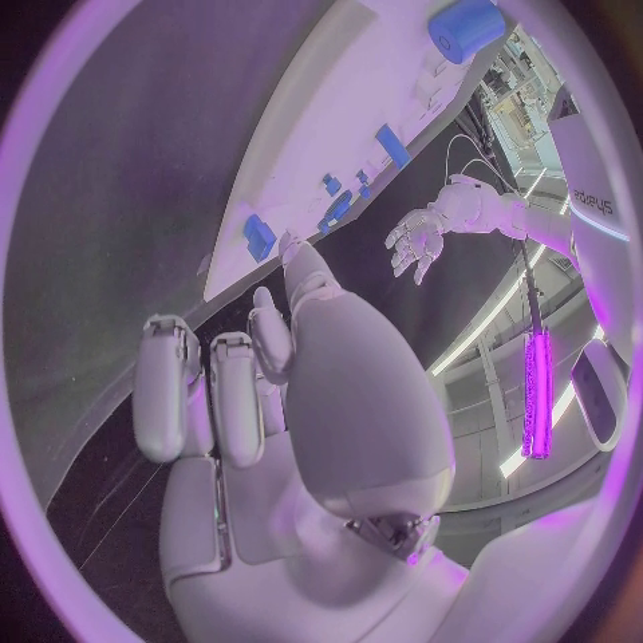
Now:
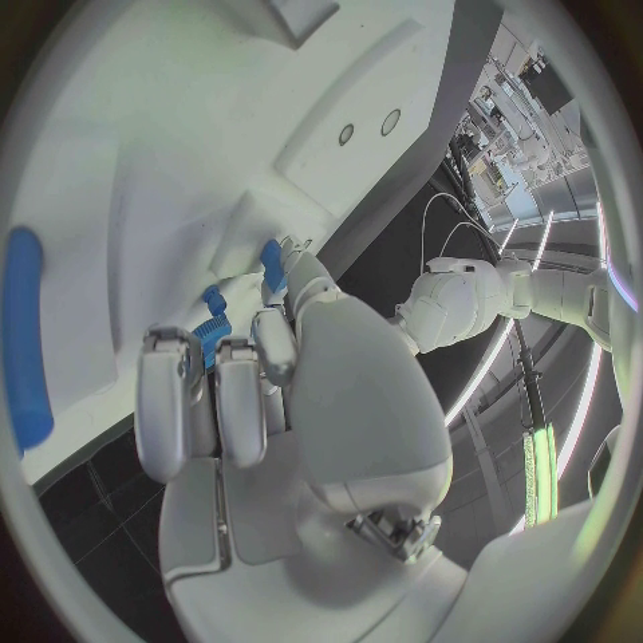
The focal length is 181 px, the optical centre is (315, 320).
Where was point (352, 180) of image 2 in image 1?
[412, 135]
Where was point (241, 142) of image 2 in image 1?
[393, 128]
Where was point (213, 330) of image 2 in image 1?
[343, 205]
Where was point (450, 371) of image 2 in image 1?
[468, 293]
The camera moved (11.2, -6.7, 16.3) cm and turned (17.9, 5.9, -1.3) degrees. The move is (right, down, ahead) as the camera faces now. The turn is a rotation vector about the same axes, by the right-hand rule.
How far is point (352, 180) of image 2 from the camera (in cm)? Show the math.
Same point in image 1: (412, 135)
Lens distortion: too large to triangulate
Depth ≈ 14.6 cm
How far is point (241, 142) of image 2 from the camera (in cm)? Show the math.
Same point in image 1: (393, 128)
Lens distortion: too large to triangulate
Depth ≈ 5.9 cm
